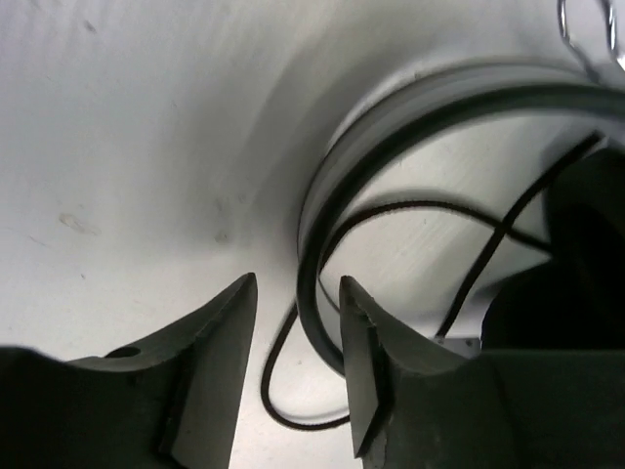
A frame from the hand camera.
Which is at less depth: the spot at (529, 226) or the spot at (301, 403)? the spot at (529, 226)
distance camera the spot at (467, 172)
Report lengths in metres. No need to be exact. 0.16 m
Is the spot at (335, 143) at less than 0.09 m from the camera? nope
What distance is there between the spot at (335, 143) and the spot at (467, 172) (metres)? No need to be exact. 0.06 m
How distant is the spot at (308, 21) from the spot at (333, 46) (metres)? No need to be exact. 0.01 m
Say whether the spot at (308, 21) is located less than 0.071 m from the camera that shot this. nope
If you stretched a string from the spot at (301, 403) straight to the spot at (529, 226), how long would it be (metres)? No need to be exact. 0.17 m
